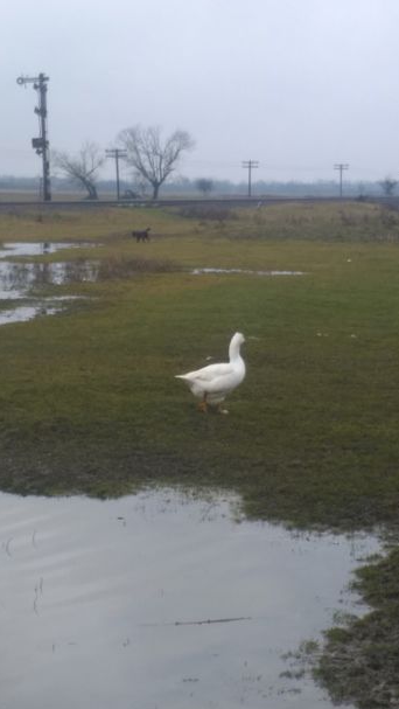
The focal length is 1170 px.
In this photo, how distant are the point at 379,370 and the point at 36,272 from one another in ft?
60.8

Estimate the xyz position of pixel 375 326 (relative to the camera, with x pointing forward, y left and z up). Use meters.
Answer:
(19.62, -2.95, 0.47)

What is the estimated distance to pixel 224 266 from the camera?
112 feet

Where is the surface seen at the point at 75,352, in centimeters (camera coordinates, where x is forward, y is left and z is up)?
(1677, 178, 3)

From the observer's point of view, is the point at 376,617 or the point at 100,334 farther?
the point at 100,334

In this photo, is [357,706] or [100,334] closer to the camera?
[357,706]

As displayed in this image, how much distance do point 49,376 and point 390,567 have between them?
7.41 metres

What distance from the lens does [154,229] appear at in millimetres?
58437

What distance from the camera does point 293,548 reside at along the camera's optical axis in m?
8.56

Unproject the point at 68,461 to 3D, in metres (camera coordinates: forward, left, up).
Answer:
(10.78, 1.21, -0.99)

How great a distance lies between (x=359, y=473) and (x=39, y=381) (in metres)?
5.38

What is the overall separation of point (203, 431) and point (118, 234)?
42.0 m

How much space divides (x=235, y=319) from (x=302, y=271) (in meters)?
11.7

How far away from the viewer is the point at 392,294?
24.7m

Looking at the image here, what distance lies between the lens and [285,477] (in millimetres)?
10101

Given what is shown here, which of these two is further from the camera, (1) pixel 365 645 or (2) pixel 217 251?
(2) pixel 217 251

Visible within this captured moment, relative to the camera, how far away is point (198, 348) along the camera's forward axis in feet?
56.0

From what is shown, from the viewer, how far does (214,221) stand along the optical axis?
209 feet

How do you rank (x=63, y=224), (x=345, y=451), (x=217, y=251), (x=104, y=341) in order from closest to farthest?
(x=345, y=451)
(x=104, y=341)
(x=217, y=251)
(x=63, y=224)

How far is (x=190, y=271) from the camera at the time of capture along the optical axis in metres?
32.5

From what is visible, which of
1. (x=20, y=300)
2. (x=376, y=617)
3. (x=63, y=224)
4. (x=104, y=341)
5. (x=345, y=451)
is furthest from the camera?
(x=63, y=224)

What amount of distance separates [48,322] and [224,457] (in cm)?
1016

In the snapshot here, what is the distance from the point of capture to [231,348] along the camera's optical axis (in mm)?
12570
